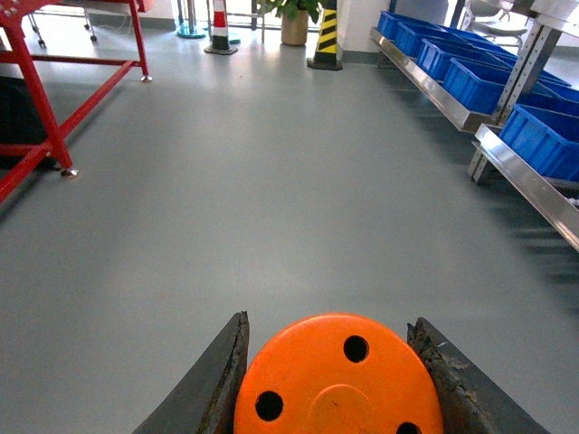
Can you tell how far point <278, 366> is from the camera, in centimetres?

About 7.6 centimetres.

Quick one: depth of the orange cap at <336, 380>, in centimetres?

About 7.6 centimetres.

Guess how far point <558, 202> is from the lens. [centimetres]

About 132.8 centimetres.

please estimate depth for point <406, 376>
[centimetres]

About 7.7 centimetres.

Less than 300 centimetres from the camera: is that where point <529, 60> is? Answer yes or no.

Yes.

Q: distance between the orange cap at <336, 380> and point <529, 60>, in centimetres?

About 204.9 centimetres.

